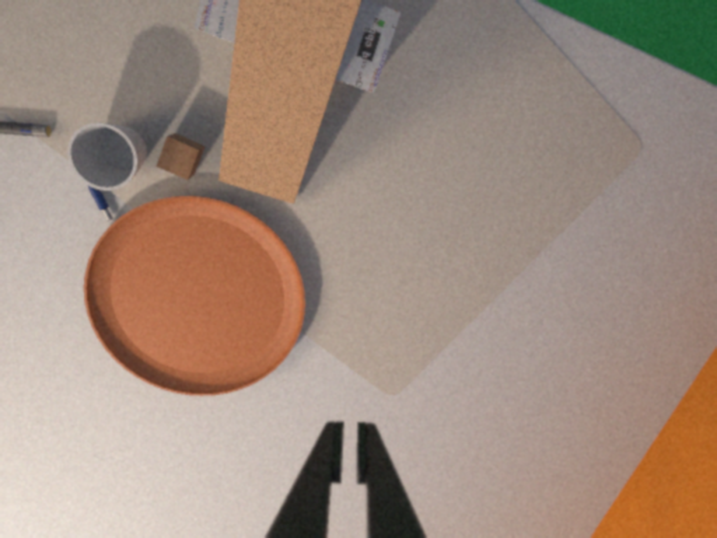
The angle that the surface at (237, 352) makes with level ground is 0°.
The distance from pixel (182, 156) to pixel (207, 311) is 15.5cm.
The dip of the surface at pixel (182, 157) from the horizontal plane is 0°.
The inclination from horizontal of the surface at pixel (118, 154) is 0°.
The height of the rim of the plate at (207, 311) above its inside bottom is 1.1cm.
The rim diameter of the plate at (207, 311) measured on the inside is 20.0cm.
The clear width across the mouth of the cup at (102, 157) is 4.8cm.
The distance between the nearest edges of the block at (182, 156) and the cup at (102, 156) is 1.2cm.
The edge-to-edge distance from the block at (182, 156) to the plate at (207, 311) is 1.7cm.
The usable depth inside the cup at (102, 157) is 4.6cm.
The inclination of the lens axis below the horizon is 70°.
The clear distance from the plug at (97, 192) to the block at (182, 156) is 6.3cm.
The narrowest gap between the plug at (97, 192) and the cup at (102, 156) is 1.7cm.
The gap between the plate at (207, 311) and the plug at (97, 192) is 0.7cm.
